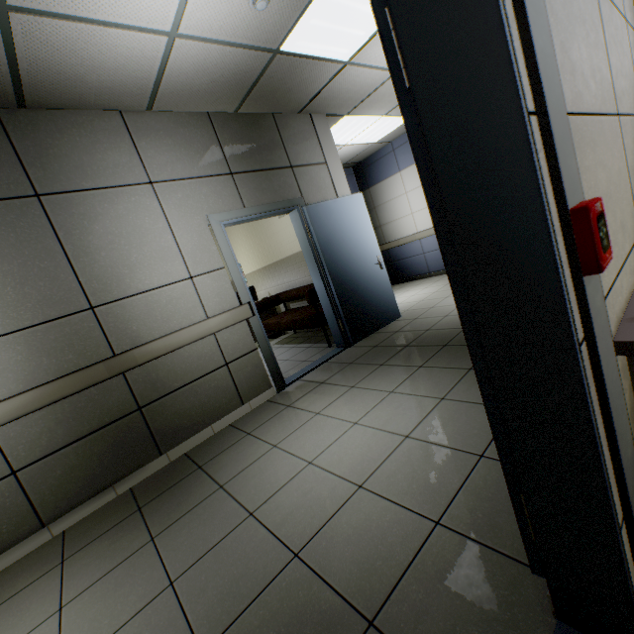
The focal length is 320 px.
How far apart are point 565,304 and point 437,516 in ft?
4.23

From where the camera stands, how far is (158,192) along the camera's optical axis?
3.21 metres

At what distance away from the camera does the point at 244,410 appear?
3.55m

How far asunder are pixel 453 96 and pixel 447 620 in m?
1.60

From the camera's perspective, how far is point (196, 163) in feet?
11.4

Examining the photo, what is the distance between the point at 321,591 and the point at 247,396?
7.89 ft

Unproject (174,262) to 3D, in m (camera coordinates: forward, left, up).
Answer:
(3.25, 1.46, 0.56)

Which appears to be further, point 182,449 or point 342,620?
point 182,449

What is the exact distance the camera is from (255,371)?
145 inches

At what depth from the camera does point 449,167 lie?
0.74 m

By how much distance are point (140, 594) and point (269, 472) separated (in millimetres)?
940

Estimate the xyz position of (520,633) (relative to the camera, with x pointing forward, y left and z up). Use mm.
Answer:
(1012, -650, -1010)

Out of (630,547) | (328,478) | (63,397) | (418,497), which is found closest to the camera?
(630,547)

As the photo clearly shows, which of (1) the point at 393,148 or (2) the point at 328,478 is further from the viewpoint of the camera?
(1) the point at 393,148

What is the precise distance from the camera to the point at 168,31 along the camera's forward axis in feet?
7.79

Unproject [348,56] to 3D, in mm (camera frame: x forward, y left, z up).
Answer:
(3492, -344, 2865)

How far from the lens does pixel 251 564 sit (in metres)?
1.62

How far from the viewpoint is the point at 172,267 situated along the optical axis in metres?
3.23

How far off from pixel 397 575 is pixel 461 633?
29 cm

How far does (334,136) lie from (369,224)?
2.08 metres

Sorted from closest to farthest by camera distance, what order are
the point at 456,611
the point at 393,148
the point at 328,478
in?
1. the point at 456,611
2. the point at 328,478
3. the point at 393,148

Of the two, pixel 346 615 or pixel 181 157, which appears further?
pixel 181 157

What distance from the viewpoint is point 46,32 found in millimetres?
2057
